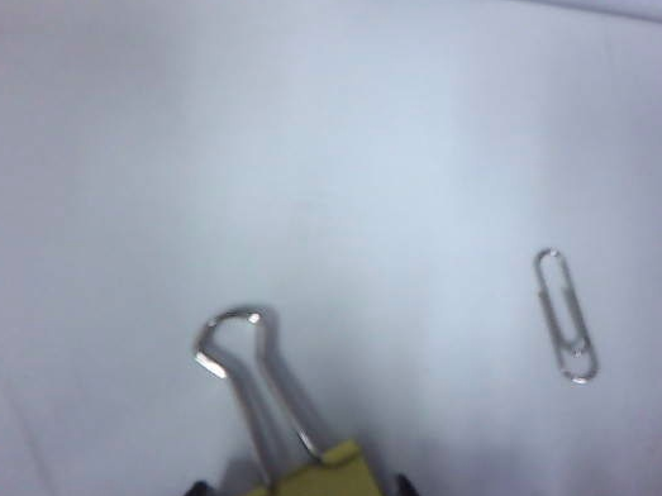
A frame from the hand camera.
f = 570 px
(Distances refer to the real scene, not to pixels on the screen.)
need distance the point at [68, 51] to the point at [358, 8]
I get 6.3 centimeters.

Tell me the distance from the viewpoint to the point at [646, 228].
12.1 centimeters from the camera.

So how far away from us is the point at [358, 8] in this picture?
It's 13.2 centimeters away.

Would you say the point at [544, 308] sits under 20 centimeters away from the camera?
Yep.

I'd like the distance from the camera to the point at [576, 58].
Estimated at 13.1 centimeters.

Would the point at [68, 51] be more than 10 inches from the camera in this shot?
Nope.

